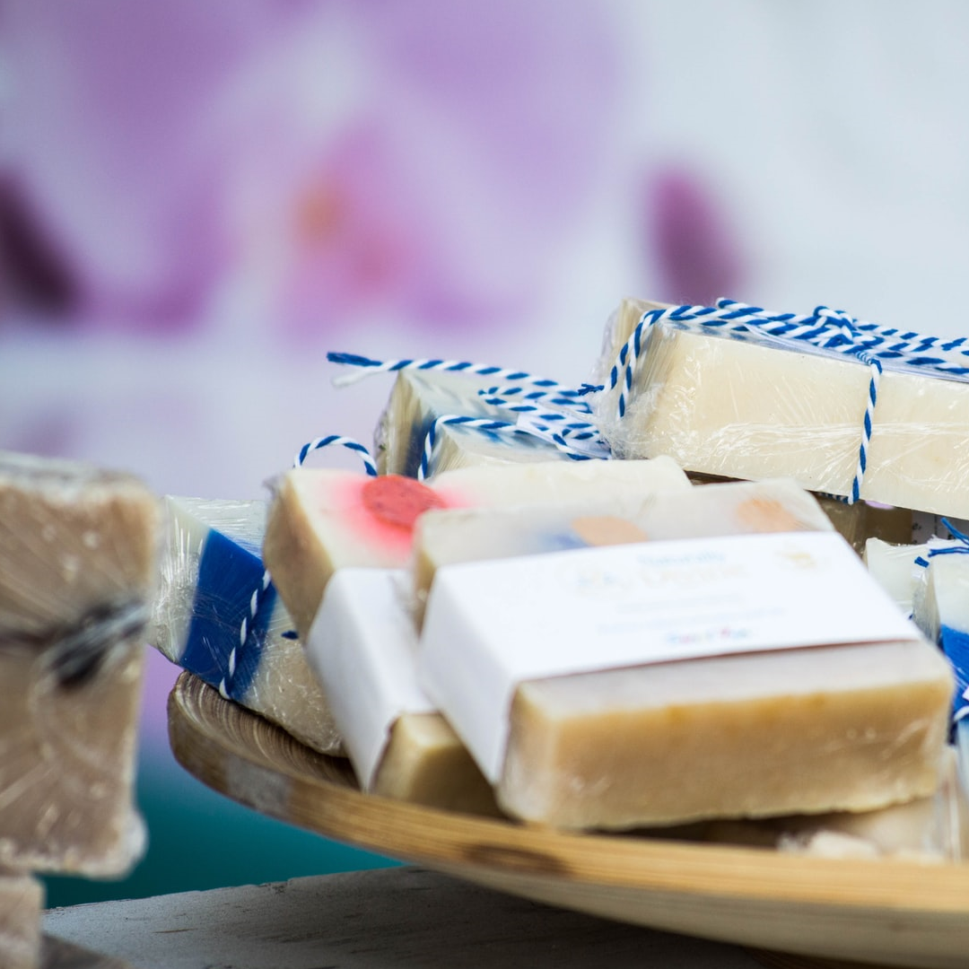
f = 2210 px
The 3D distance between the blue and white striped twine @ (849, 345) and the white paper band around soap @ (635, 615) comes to 0.12 meters.
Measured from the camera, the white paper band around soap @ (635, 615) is 0.31 meters away.
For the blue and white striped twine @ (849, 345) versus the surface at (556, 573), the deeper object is the blue and white striped twine @ (849, 345).
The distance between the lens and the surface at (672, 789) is 0.30 meters.
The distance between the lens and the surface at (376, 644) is 0.32 meters.
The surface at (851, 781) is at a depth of 0.31 meters.
